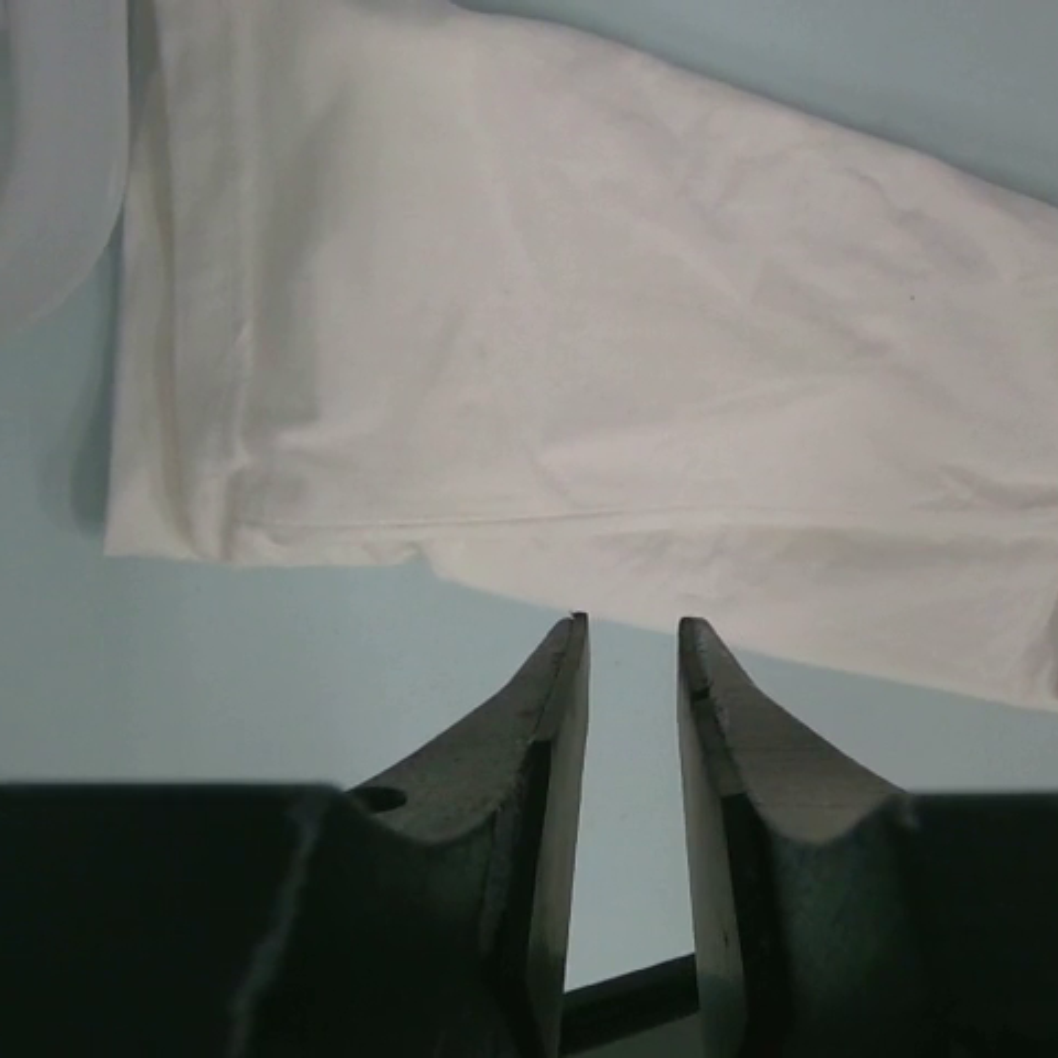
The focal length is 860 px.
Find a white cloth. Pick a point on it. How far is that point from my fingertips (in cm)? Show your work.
Where the fingertips would meet: at (629, 638), depth: about 14.9 cm
White cloth: at (508, 298), depth: about 24.3 cm
Forward = object depth - fingertip depth = 24.3 - 14.9 = 9.4 cm
Right of the fingertips: about -3.5 cm
Down from the fingertips: about -8.5 cm
Total distance = sqrt(forward^2 + right^2 + down^2) = sqrt(9.4^2 + (-3.5)^2 + (-8.5)^2) = 13.1 cm
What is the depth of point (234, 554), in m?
0.237
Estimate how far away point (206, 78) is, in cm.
20.0
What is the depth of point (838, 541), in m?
0.356
